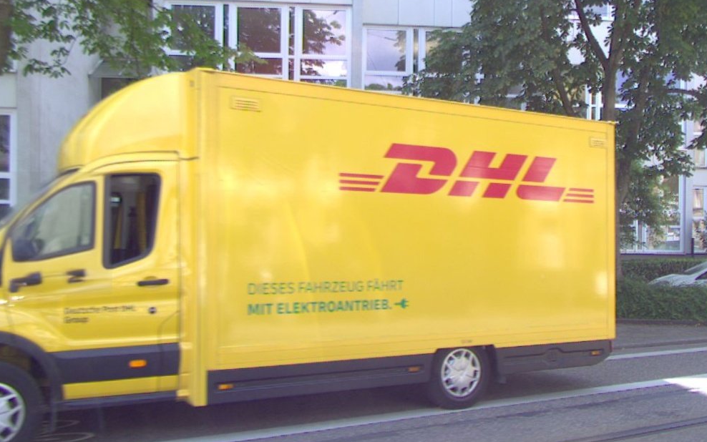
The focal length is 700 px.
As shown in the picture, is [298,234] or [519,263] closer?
[298,234]

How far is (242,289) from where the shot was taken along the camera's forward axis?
222 inches

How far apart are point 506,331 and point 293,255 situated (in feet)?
7.74

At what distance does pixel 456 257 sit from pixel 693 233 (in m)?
22.2

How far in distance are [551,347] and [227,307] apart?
3.55 metres

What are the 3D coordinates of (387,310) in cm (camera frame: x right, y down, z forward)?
(30, 75, 620)

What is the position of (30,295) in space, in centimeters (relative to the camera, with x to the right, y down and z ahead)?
(-226, 50, 500)

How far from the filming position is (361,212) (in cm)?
614

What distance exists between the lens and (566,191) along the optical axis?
7237mm

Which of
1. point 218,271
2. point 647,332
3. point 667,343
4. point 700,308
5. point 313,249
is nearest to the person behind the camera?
point 218,271

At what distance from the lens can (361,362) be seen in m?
6.04

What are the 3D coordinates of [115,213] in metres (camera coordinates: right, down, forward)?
(-2.34, -0.07, 7.04)

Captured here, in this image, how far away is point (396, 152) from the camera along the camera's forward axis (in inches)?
249

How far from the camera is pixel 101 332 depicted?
5198 millimetres

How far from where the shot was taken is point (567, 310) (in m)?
7.22

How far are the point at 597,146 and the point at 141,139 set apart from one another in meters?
4.69

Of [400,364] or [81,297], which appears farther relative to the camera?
[400,364]

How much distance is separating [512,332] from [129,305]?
3620 mm

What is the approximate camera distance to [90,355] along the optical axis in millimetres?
5165

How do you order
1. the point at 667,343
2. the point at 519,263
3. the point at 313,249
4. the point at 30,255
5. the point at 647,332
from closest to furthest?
the point at 30,255 → the point at 313,249 → the point at 519,263 → the point at 667,343 → the point at 647,332

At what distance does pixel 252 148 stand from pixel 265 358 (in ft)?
5.33

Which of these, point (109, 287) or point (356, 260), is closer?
point (109, 287)

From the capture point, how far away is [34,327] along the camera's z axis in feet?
16.3
